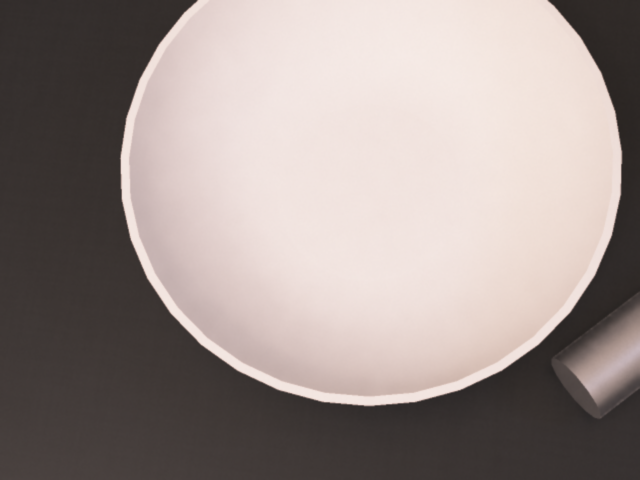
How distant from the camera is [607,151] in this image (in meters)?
0.41

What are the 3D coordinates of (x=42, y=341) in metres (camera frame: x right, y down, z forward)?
(-0.106, 0.039, 0.442)

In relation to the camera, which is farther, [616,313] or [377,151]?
[377,151]

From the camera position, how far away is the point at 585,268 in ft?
1.30

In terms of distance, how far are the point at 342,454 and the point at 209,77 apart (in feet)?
0.50

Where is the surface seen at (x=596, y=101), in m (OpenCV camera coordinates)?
(0.099, -0.050, 0.413)

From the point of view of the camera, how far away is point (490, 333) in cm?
41.0

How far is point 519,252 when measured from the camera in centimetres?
42.9

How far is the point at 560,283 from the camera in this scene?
1.328 feet

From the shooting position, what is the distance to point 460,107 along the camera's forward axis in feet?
1.49

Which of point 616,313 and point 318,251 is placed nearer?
point 616,313

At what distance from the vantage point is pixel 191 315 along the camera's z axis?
401mm

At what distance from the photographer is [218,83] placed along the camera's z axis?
1.466 ft

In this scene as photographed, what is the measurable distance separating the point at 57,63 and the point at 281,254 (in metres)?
0.13

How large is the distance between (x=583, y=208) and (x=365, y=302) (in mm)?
87

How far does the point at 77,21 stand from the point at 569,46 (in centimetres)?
20.2

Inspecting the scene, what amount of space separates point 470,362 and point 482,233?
0.06 m

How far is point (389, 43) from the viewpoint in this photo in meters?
0.46

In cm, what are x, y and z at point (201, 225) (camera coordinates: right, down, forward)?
(-4.5, -0.5, 43.5)

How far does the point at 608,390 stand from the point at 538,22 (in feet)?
0.45
